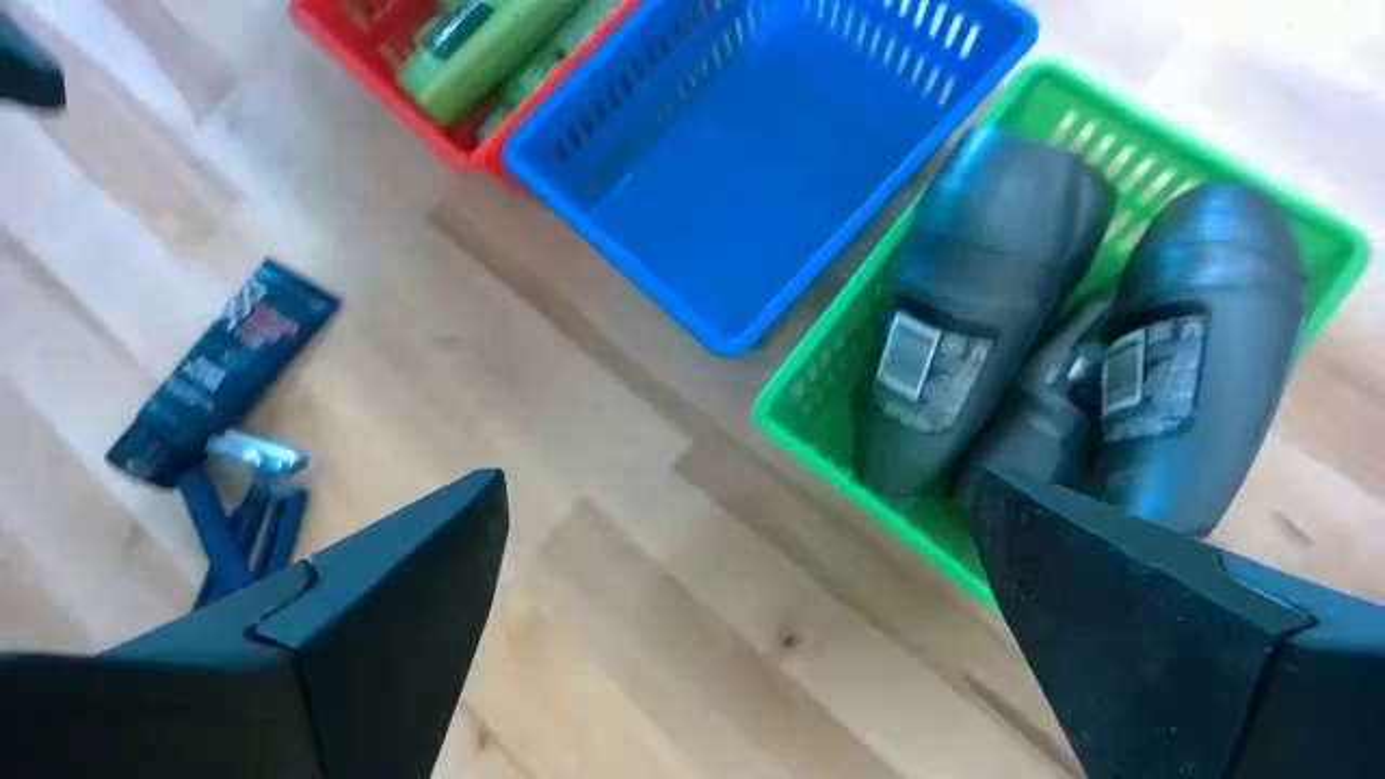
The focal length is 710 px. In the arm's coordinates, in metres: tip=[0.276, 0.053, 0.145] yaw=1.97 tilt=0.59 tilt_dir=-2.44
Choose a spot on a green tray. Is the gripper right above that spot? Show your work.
Green tray: pixel (1054, 107)
Spot straight below the gripper: (801, 521)
Gap right in the image ~ 0.088 m
Gap up in the image ~ 0.133 m
Image right, in the arm's axes = (cos(yaw), sin(yaw)) = (cos(1.97), sin(1.97)) = (-0.389, 0.921)
Image up, in the arm's axes = (-sin(yaw), cos(yaw)) = (-0.921, -0.389)
Move = gap right * image right + gap up * image up = 0.088 * (-0.389, 0.921) + 0.133 * (-0.921, -0.389) = (-0.157, 0.029) m
Goal = tip + move = (0.276, 0.053) + (-0.157, 0.029) = (0.119, 0.082) m
Length of the move = sqrt((-0.157)**2 + 0.029**2) = 0.160 m
Lined up (within 0.02 m)? 0.160 >= 0.02, so no
